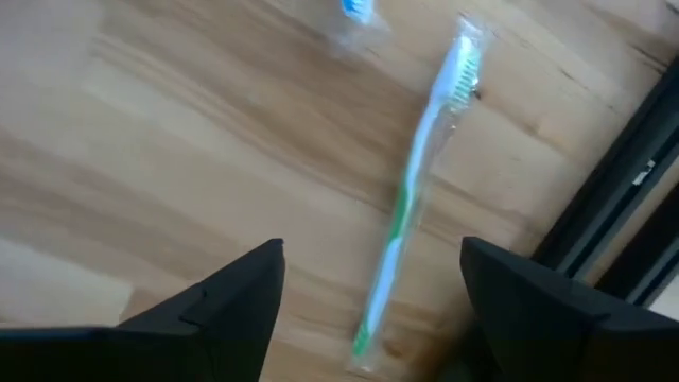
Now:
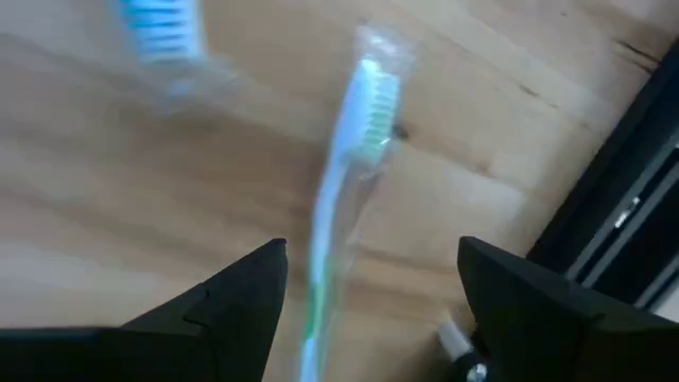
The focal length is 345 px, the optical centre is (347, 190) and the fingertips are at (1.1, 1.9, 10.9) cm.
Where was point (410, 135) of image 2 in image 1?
[482, 95]
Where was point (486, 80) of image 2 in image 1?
[538, 63]
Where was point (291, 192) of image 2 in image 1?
[398, 125]
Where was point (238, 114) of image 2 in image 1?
[378, 62]
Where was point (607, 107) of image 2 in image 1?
[628, 95]
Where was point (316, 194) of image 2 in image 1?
[415, 129]
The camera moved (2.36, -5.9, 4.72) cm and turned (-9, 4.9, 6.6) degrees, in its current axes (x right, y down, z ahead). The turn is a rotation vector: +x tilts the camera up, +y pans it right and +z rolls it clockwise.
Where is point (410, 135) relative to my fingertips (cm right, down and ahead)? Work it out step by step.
Same point in image 1: (482, 95)
Lens distortion: small
Without the rotation = (482, 95) rotated by (9, -4.9, -6.6) degrees = (441, 23)
Disparity in y = 23 - 135 = -112 px
Pixels from centre = 23 - 190 = -167 px
Depth = (focal length * move down - pixels from centre * move ahead) / disparity = (345 * (-5.9) - (-167) * 4.72) / (-112) = (-2035.5 - (-788.24)) / (-112) = -1247.26 / (-112) = 11.1 cm
Right of the camera = (x - centre x) * depth / focal length = (410 - 347) * 11.1 / 345 = 2.0 cm
Down from the camera = (y - centre y) * depth / focal length = (135 - 190) * 11.1 / 345 = -1.8 cm
Offset = (right, down, depth) - fingertips = (2.0, -1.8, 11.1) - (1.1, 1.9, 10.9) = (0.9, -3.7, 0.2) cm
Between the fingers? no
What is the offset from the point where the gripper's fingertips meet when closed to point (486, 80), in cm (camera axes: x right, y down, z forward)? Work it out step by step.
Same point in image 1: (538, 63)
Lens distortion: small
Without the rotation = (538, 63) rotated by (9, -4.9, -6.6) degrees = (495, -17)
Disparity in y = -17 - 80 = -97 px
Pixels from centre = -17 - 190 = -207 px
Depth = (focal length * move down - pixels from centre * move ahead) / disparity = (345 * (-5.9) - (-207) * 4.72) / (-97) = (-2035.5 - (-977.04)) / (-97) = -1058.46 / (-97) = 10.9 cm
Right of the camera = (x - centre x) * depth / focal length = (486 - 347) * 10.9 / 345 = 4.4 cm
Down from the camera = (y - centre y) * depth / focal length = (80 - 190) * 10.9 / 345 = -3.5 cm
Offset = (right, down, depth) - fingertips = (4.4, -3.5, 10.9) - (1.1, 1.9, 10.9) = (3.3, -5.4, 0.0) cm
Between the fingers? no
